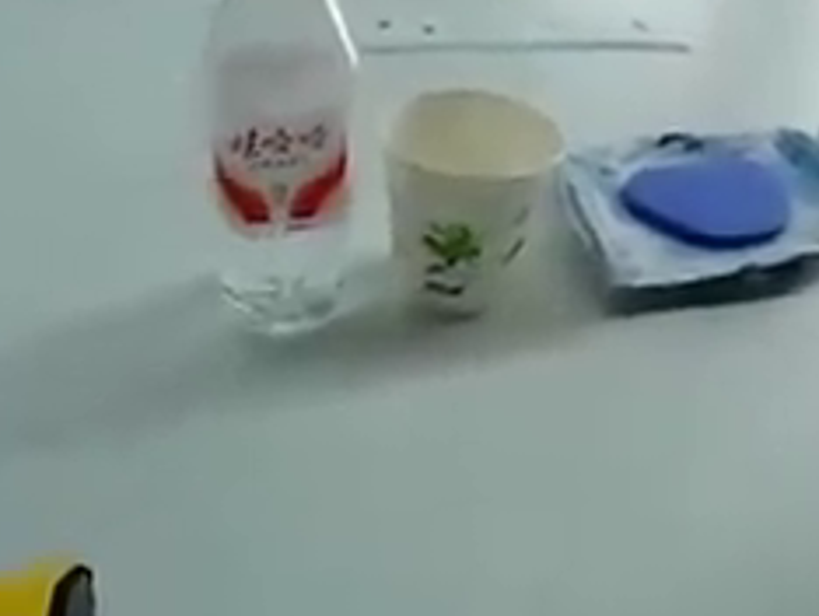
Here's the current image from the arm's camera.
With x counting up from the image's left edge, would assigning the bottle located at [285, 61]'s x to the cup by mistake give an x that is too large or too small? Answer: Too small.
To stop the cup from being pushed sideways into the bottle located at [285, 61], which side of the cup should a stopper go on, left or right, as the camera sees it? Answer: Left.
